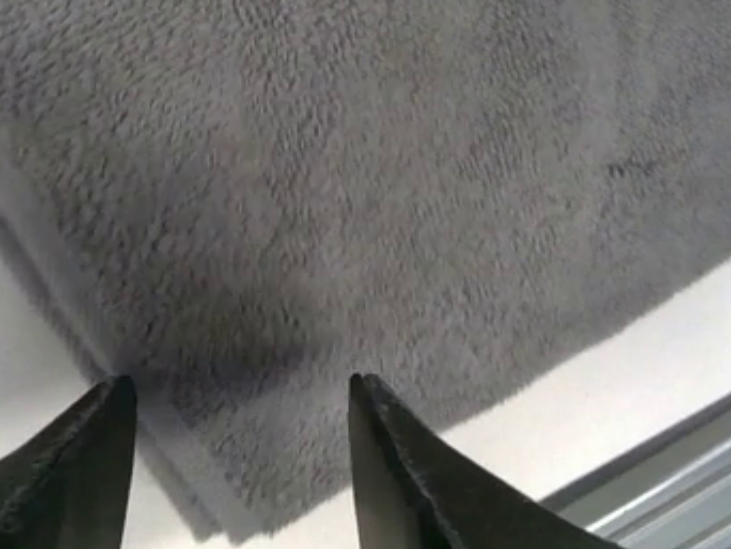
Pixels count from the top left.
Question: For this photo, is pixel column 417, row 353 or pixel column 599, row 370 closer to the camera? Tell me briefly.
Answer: That would be pixel column 417, row 353.

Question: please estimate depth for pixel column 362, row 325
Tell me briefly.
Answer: About 0.161 m from the camera.

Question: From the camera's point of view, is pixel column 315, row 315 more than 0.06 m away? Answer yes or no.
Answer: Yes

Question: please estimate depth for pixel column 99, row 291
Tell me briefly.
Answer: I'd estimate 0.134 m.

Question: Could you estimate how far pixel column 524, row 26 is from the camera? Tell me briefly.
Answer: Depth: 0.146 m.

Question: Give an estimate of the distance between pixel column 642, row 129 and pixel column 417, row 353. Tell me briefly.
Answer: About 0.062 m, straight-line.

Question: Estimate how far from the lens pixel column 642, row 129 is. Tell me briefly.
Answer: I'd estimate 0.167 m.

